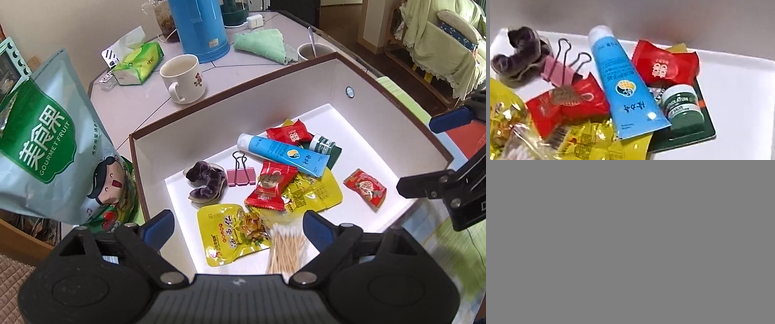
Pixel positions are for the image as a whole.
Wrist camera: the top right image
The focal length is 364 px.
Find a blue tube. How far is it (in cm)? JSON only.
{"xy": [624, 89], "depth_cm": 33.0}
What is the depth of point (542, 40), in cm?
39.8
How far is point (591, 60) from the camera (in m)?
0.391
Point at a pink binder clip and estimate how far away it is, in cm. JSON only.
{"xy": [561, 69], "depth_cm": 36.5}
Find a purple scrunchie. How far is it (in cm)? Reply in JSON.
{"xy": [520, 55], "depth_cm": 36.1}
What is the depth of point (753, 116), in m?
0.333
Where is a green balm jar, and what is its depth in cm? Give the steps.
Location: (682, 106)
Edges: (674, 85), (688, 133)
Size in the image = sqrt((688 - 674)**2 + (133 - 85)**2) = 50 px
True size ~ 4.5 cm
Distance = focal length * true size / size in the image = 364 * 4.5 / 50 = 32.8 cm
